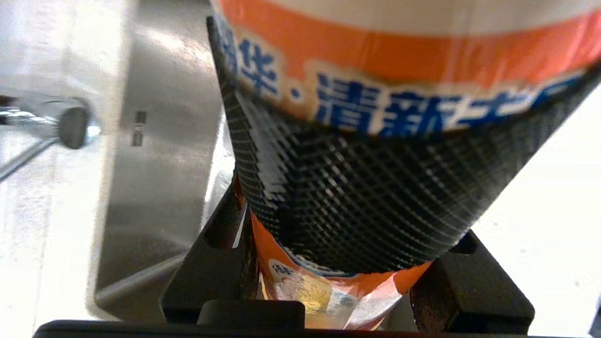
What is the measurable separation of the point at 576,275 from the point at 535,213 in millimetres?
56

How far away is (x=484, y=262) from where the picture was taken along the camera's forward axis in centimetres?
8.5

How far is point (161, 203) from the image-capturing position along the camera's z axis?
45.6 centimetres

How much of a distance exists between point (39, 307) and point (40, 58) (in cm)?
34.1

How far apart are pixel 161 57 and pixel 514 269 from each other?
0.452 metres

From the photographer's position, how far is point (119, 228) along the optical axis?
404mm

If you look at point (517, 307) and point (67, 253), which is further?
point (67, 253)

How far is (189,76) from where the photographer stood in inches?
17.21

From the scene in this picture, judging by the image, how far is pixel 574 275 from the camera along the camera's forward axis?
24.3cm

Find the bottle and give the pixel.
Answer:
(399, 61)

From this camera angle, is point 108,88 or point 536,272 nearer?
point 536,272

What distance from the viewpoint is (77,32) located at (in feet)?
1.232

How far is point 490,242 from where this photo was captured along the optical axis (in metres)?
0.261

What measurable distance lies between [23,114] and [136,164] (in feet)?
0.430

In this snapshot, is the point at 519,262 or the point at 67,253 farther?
the point at 67,253

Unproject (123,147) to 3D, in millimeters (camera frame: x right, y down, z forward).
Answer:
(-226, -33, 383)

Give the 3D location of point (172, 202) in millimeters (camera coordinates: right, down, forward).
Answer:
(-201, 45, 474)

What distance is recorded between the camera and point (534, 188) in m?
0.250
